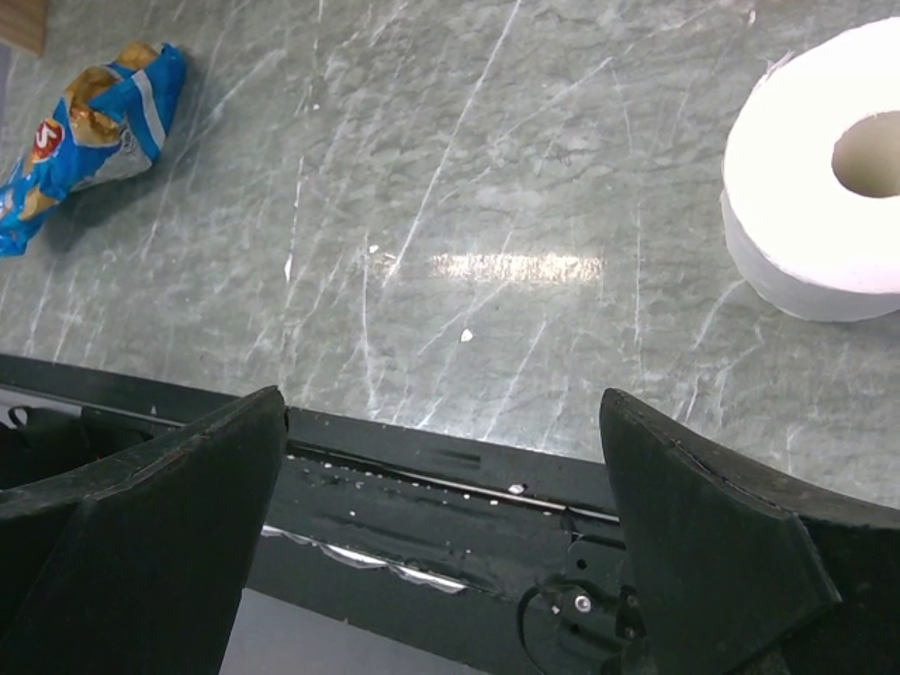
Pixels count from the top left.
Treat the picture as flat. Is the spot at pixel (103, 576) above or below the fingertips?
below

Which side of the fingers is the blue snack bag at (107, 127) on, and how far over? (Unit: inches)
left by 11.2 inches

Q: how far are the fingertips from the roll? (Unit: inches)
7.3 inches

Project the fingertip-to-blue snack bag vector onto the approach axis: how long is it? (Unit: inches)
13.0 inches

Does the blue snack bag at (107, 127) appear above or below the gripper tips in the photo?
above

